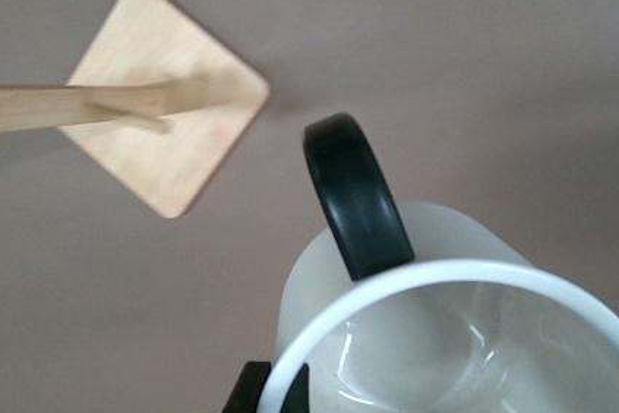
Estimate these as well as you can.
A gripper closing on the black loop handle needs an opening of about 0.015 meters.
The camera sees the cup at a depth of 0.202 meters.
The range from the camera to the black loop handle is 0.124 meters.
